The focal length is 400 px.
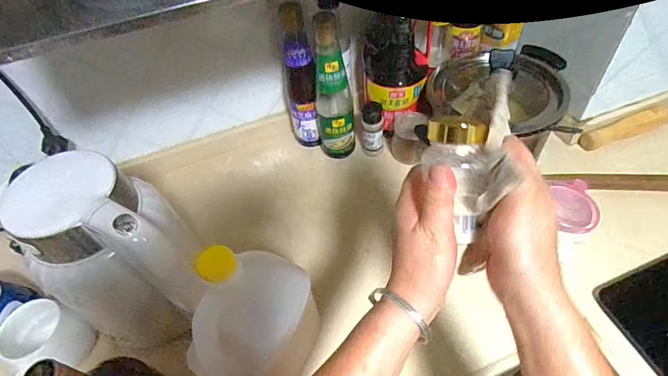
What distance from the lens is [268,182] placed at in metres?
0.721

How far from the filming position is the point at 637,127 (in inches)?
26.79

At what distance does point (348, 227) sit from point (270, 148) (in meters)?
0.237

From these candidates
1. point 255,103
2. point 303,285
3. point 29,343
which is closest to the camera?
point 303,285

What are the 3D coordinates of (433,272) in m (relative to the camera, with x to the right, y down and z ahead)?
(0.070, 0.060, 0.280)

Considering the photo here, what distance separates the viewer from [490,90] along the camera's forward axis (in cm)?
62.4

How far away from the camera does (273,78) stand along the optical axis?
75.1 centimetres

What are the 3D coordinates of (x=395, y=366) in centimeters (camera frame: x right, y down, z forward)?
(4.4, 12.8, 28.3)

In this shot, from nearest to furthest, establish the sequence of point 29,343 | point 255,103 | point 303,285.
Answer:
point 303,285 < point 29,343 < point 255,103

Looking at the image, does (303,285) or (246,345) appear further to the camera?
(303,285)

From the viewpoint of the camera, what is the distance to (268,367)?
0.396m

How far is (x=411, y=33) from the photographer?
619 millimetres

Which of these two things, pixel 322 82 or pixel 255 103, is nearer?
pixel 322 82

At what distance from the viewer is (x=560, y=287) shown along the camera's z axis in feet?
0.815

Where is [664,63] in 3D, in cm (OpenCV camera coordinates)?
(55.8, -21.1, 66.1)

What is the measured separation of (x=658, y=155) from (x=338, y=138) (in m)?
0.543

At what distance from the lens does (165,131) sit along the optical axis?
73.1cm

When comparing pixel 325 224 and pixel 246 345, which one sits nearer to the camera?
pixel 246 345

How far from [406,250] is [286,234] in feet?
1.214

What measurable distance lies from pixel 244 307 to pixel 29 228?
0.219 m

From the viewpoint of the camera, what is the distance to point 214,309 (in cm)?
35.7

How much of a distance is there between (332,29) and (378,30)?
0.319 feet

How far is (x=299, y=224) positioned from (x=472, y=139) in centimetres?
41.2
